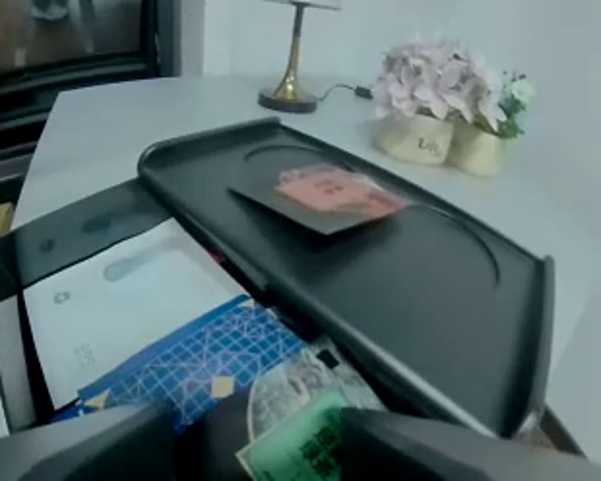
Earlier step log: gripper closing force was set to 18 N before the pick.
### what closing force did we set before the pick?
18 N

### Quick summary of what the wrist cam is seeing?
A black tray with a flat reddish-and-dark packet on it sits on a white table, with more flat packets in front and a lamp and potted flowers behind.

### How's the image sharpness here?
Soft and somewhat blurry

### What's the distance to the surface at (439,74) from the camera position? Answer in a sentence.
The surface at (439,74) sits about 33.7 centimetres away.

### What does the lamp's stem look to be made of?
It looks like shiny gold-coloured metal.

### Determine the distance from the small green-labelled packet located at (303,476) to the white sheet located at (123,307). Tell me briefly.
Roughly 13.0 centimetres in a straight line.

